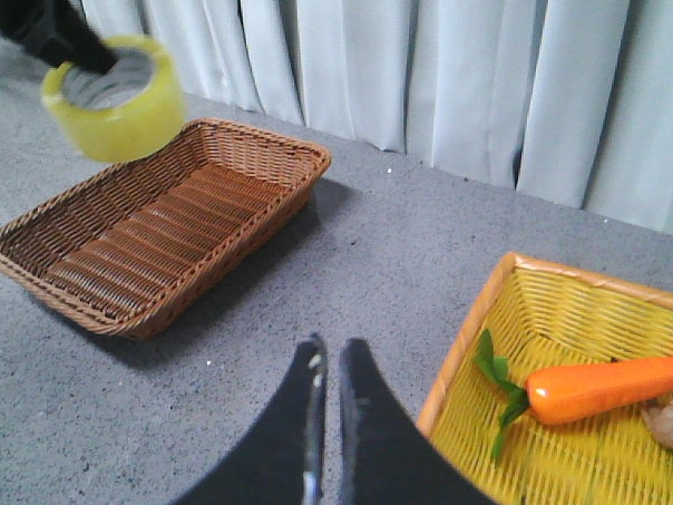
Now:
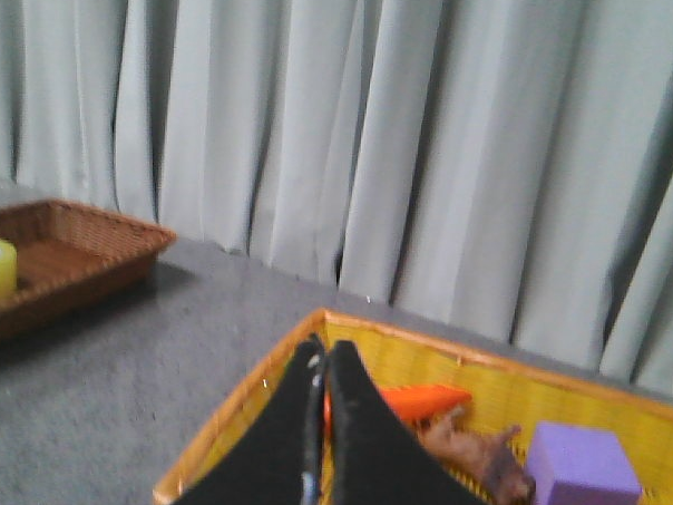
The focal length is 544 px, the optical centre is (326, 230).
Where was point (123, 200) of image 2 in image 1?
[265, 99]
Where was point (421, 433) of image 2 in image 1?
[649, 416]
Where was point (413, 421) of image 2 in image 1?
[637, 402]
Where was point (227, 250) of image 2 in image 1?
[382, 148]
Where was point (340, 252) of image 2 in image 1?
[519, 151]
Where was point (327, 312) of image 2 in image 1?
[518, 258]
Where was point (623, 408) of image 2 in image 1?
out of view
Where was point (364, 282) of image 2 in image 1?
[551, 185]
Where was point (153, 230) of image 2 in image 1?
[305, 148]
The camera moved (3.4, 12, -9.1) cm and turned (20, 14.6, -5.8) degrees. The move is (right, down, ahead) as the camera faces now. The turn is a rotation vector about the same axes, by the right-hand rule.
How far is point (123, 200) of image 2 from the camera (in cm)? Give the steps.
In image 1: (265, 99)
Lens distortion: small
Without the rotation = (265, 99) rotated by (-20, -14.6, 5.8) degrees = (124, 277)
Shift in y = 277 - 200 = 77 px
Pixels from centre = 277 - 230 = 47 px
Depth = (focal length × move down - pixels from centre × move ahead) / shift = (544 × 12 - 47 × (-9.1)) / 77 = (6528 - (-427.7)) / 77 = 6955.7 / 77 = 90.3 cm
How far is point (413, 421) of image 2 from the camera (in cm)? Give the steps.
In image 1: (637, 402)
Lens distortion: small
Without the rotation = (637, 402) rotated by (-20, -14.6, 5.8) degrees = (484, 641)
Shift in y = 641 - 421 = 220 px
Pixels from centre = 641 - 230 = 411 px
Depth = (focal length × move down - pixels from centre × move ahead) / shift = (544 × 12 - 411 × (-9.1)) / 220 = (6528 - (-3740.1)) / 220 = 10268.1 / 220 = 46.7 cm
